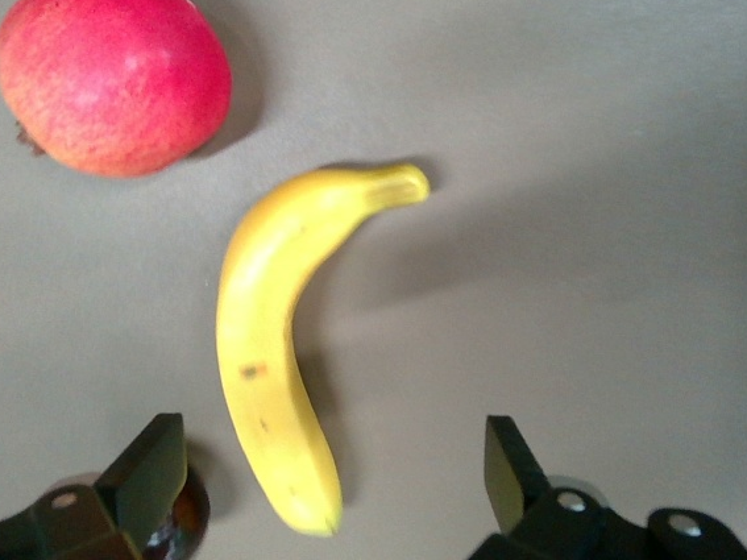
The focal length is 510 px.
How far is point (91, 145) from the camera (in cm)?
17.3
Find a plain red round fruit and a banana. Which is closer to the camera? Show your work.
Plain red round fruit: at (112, 65), depth ≈ 16.1 cm
Banana: at (293, 229), depth ≈ 20.7 cm
Comparison: 16.1 < 20.7
Answer: plain red round fruit
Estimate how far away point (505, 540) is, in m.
0.086
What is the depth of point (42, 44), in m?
0.161
